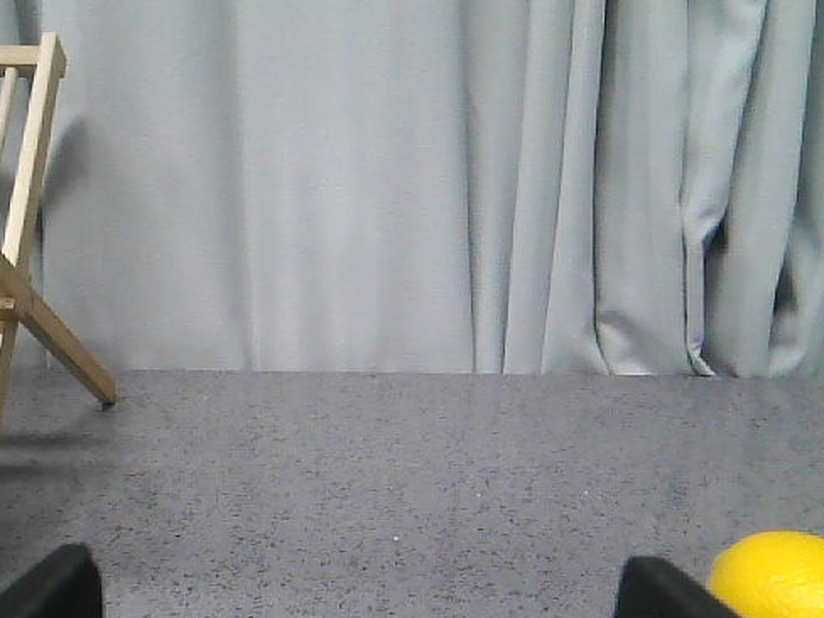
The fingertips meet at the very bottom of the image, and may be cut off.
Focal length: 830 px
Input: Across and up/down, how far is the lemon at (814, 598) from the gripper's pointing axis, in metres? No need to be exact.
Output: 0.19 metres to the right, then 0.14 metres down
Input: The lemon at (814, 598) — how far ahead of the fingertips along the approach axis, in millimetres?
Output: ~189 millimetres
